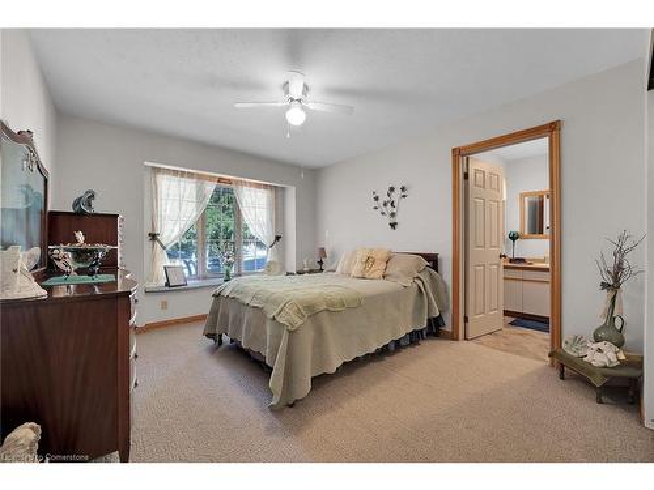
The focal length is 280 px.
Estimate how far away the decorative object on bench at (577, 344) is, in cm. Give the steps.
Edges: (562, 346), (587, 346)
Actual size ≈ 19.6 cm
Size in the image = 587 − 562 = 25 px
Distance = focal length × actual size ÷ size in the image = 280 × 19.6 ÷ 25 = 219.5 cm
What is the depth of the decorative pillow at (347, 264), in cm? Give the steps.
Edges: (350, 249), (343, 275)
Actual size ≈ 34.8 cm
Size in the image = √((350 − 343)² + (275 − 249)²) = 27 px
Distance = focal length × actual size ÷ size in the image = 280 × 34.8 ÷ 27 = 360.9 cm
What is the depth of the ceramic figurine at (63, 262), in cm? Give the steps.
Edges: (57, 247), (68, 276)
Actual size ≈ 17.1 cm
Size in the image = √((68 − 57)² + (276 − 247)²) = 31 px
Distance = focal length × actual size ÷ size in the image = 280 × 17.1 ÷ 31 = 154.5 cm
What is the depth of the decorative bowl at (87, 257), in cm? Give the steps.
Edges: (49, 254), (117, 254)
Actual size ≈ 37.8 cm
Size in the image = 117 − 49 = 68 px
Distance = focal length × actual size ÷ size in the image = 280 × 37.8 ÷ 68 = 155.6 cm
